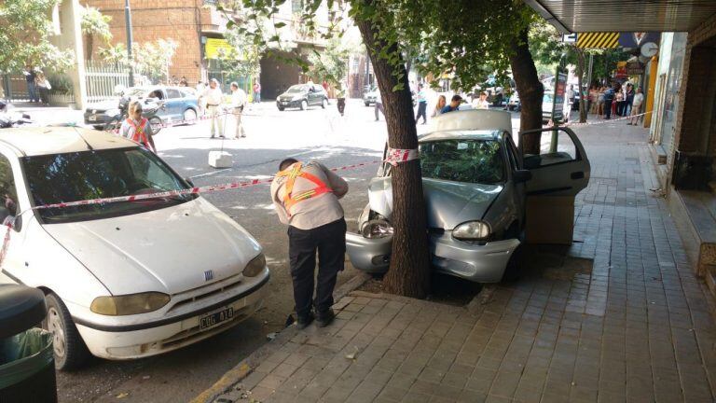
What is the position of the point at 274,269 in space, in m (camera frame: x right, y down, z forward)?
(-0.97, 0.79, 6.59)

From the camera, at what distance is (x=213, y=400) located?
3.63 meters

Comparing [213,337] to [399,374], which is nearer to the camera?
[399,374]

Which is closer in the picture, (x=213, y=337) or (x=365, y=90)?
(x=213, y=337)

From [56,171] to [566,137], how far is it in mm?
19299

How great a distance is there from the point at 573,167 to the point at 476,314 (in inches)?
120

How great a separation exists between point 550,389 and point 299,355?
5.77ft

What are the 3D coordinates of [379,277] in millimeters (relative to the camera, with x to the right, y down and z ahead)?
(233, 808, 6012)

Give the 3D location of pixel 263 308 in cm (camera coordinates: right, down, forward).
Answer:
(-92, 103, 548)

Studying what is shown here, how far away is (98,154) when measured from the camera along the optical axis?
208 inches

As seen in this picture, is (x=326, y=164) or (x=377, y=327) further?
(x=326, y=164)

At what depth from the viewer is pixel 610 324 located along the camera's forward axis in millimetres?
4742

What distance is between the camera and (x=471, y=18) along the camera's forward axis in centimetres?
745

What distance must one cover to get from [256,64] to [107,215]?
3426cm

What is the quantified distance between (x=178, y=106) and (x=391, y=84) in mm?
19558

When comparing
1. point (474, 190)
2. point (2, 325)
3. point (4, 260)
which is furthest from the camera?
point (474, 190)

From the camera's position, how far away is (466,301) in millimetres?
5688

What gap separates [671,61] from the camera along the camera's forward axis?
42.3ft

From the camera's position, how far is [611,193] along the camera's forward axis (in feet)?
34.9

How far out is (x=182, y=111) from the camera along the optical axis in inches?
906

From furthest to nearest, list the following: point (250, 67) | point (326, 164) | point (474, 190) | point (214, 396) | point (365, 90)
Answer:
point (365, 90) → point (250, 67) → point (326, 164) → point (474, 190) → point (214, 396)

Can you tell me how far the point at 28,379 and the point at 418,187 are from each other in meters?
3.53

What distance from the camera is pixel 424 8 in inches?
249
